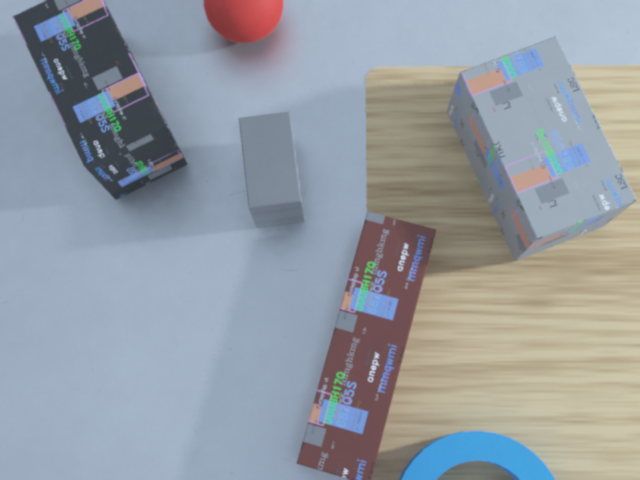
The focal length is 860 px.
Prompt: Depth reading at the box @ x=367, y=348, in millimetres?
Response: 586

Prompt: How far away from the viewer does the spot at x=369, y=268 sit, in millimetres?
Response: 598

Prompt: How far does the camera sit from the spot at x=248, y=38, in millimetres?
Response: 651

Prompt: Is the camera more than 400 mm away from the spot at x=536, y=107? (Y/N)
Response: Y

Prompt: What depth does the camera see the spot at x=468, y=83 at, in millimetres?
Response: 589

